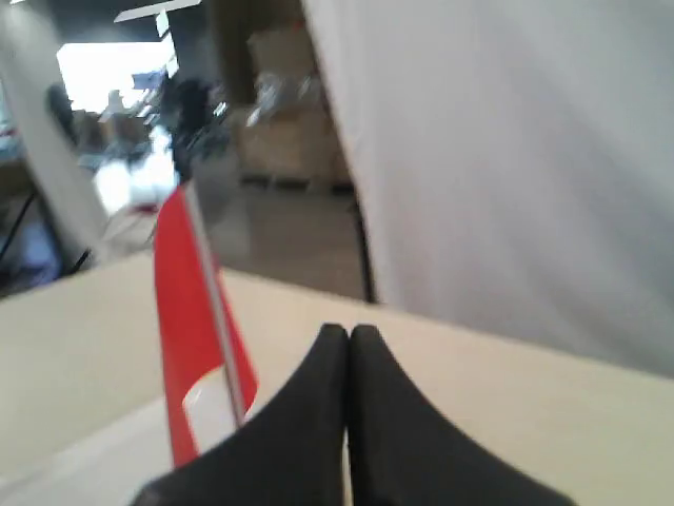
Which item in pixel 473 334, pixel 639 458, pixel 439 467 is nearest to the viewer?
pixel 439 467

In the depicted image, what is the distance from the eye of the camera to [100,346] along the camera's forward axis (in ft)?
2.05

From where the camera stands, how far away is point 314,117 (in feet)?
12.17

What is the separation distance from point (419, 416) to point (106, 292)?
0.79m

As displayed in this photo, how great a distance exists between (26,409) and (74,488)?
0.500ft

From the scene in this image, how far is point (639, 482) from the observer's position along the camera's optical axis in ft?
1.22

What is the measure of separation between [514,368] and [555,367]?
4.0cm

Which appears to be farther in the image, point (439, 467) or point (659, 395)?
point (659, 395)

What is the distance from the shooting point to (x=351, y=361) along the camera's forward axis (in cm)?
9.8

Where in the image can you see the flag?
[173, 316]

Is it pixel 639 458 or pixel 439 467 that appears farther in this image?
pixel 639 458

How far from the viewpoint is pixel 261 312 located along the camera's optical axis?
2.221 feet

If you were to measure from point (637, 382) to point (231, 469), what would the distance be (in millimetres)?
524

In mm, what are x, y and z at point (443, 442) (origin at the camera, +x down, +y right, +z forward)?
(28, 15, 70)

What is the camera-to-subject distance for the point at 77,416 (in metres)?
0.50

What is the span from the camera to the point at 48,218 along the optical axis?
2.35m

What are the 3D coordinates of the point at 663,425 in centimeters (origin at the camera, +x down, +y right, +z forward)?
(15.7, 26.7, 42.5)

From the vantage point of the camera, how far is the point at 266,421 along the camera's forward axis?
0.07 m
